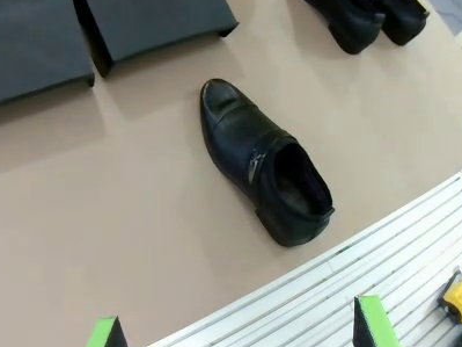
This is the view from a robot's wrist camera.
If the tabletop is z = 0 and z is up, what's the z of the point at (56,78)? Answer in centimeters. 6.5
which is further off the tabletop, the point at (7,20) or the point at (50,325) point at (7,20)
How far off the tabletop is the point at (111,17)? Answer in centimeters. 7.6
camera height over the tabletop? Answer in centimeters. 52.3
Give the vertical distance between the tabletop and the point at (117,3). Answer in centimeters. 8.1
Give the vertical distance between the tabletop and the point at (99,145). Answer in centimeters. 0.0
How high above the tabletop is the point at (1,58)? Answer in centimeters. 7.5
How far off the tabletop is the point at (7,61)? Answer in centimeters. 7.4
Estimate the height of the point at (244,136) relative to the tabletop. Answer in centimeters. 6.2
